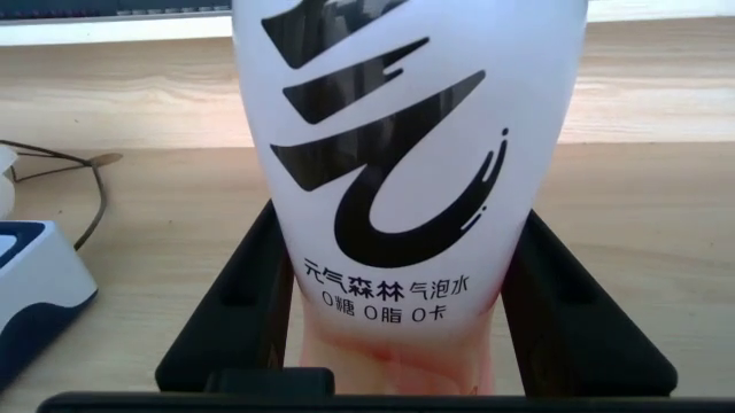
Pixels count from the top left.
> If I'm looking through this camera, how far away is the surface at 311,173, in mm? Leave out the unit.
72
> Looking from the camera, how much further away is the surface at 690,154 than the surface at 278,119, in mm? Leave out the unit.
381
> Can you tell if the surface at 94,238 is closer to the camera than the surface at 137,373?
no
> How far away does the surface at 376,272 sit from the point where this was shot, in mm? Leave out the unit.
81
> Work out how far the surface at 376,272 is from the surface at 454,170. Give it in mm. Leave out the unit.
28
